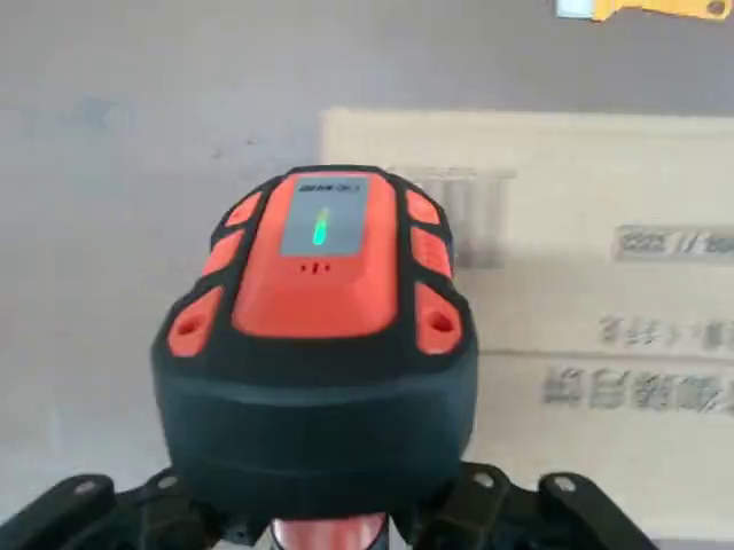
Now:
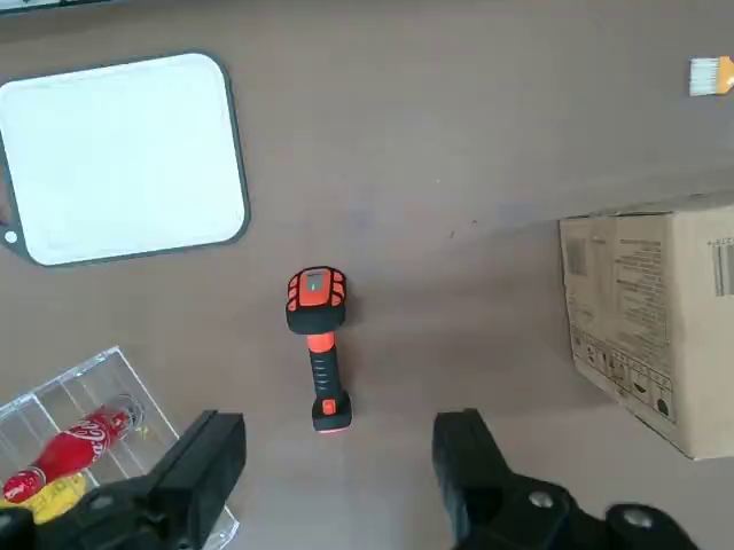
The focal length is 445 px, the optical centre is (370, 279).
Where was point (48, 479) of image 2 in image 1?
out of view
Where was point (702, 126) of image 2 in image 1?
[569, 64]
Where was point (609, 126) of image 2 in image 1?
[446, 40]
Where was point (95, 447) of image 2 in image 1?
out of view
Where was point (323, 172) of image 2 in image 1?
[53, 35]
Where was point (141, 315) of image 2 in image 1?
out of view
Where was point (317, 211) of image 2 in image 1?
[42, 90]
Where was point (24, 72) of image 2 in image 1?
out of view
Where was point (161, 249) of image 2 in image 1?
out of view
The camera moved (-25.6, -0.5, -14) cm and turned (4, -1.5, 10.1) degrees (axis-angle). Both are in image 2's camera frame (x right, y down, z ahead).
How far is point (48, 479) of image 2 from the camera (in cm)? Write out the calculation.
Same point in image 1: out of view, so can't triangulate
Depth by eye ≈ 46.2 cm
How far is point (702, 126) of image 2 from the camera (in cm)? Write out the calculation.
Same point in image 1: (569, 64)
Lens distortion: small
With the camera's turn undone = (569, 64) rotated by (-4, 1.5, -10.1) degrees = (539, 68)
Parallax in x = 539 - 702 = -163 px
Pixels from centre = 539 - 370 = 169 px
Depth = (focal length × move right - pixels from centre × move ahead) / parallax = (445 × (-25.6) - 169 × (-14)) / (-163) = (-11392 - (-2366)) / (-163) = -9026 / (-163) = 55.4 cm
